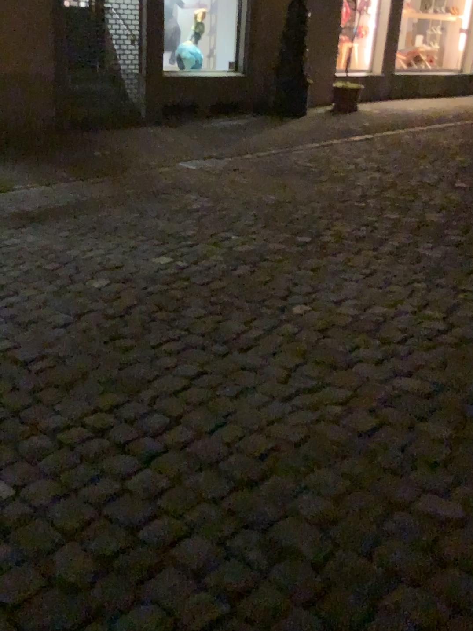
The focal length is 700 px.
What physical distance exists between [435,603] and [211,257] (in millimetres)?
3036

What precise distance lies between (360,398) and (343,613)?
3.60 ft

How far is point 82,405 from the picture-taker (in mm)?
2702

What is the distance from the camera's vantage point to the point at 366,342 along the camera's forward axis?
3197mm

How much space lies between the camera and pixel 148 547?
196cm

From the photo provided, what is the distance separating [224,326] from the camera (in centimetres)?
342

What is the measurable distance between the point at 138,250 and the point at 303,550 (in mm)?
3078

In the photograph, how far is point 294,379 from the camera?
2876 millimetres

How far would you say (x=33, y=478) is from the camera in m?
2.26

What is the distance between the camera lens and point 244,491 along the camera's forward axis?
218cm

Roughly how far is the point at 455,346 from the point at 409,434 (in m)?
0.82

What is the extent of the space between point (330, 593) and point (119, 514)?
0.67m

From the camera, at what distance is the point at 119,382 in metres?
2.88

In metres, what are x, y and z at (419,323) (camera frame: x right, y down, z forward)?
(0.88, 0.04, 3.40)

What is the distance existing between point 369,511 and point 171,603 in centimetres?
66

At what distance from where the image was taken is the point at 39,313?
12.0ft

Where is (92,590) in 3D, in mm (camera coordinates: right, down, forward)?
(-373, 712, 1809)

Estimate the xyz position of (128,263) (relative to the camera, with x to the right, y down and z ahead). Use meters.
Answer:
(-0.69, -0.33, 4.42)
